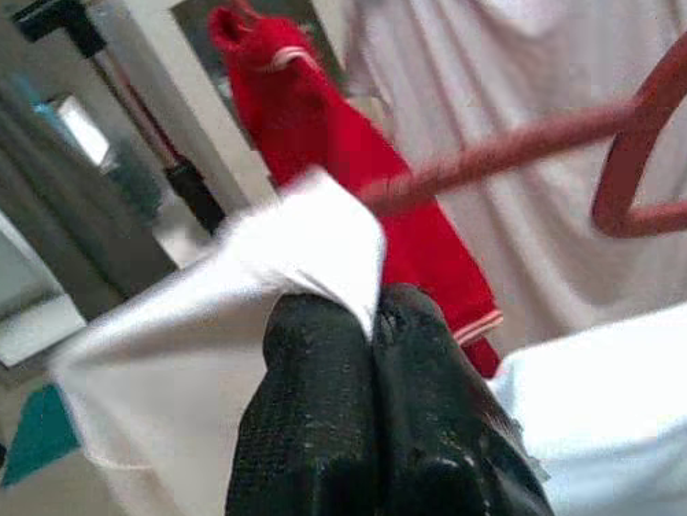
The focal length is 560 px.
(1) Which lies at the greater depth: the spot at 647,2 or the spot at 357,224? Format: JSON
Solution: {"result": "spot at 647,2"}
(2) Work out how far the spot at 394,126 is from the camera's viewpoint. Use cm. Format: JSON
Solution: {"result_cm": 65.9}
(3) Distance of the spot at 502,254 from the lens in cm? Format: JSON
Solution: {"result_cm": 72.8}
(4) Find the depth of the spot at 162,137. Use cm. Format: JSON
Solution: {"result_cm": 49.4}
(5) How far apart are the spot at 143,395 and the spot at 647,2 in real space, point to point in cm? Format: JSON
Solution: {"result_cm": 54.0}
(6) What distance is there between the spot at 502,254 and the spot at 394,126 in cm? Format: JSON
Solution: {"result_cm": 22.1}
(7) Let me know the depth of the spot at 143,395. Use cm. Format: JSON
Solution: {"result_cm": 12.3}
